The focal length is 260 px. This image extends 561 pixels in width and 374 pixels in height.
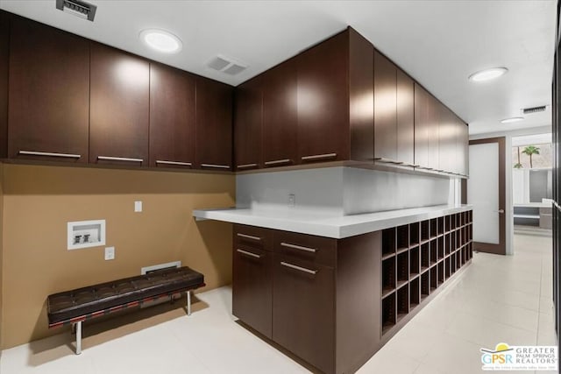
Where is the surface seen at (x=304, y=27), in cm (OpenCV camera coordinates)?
(18, -122, 201)

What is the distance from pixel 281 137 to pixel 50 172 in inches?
79.8

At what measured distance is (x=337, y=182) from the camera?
2.37 m

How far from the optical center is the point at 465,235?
4301 millimetres

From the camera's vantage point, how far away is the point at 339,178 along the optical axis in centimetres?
235

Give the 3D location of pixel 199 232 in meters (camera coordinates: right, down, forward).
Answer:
(-0.99, 0.56, 3.22)

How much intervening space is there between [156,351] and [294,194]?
5.86ft

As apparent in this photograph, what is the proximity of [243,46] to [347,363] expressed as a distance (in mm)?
2569

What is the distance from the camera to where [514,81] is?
9.69 ft

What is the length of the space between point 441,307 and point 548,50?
2602 millimetres

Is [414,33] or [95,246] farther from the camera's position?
[95,246]

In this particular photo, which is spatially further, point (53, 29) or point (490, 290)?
point (490, 290)

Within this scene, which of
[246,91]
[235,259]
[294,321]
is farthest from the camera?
[246,91]

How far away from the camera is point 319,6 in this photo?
178cm

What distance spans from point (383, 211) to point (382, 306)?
3.12ft

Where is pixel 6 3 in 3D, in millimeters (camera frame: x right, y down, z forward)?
(-1824, -1226, 1754)

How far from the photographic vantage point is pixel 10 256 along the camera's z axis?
2.08 meters

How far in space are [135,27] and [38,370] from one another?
8.43 ft

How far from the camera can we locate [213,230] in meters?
3.37

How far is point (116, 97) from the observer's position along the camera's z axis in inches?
90.3

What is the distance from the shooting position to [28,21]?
192cm

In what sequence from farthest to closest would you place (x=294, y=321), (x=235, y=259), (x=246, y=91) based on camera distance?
(x=246, y=91) → (x=235, y=259) → (x=294, y=321)
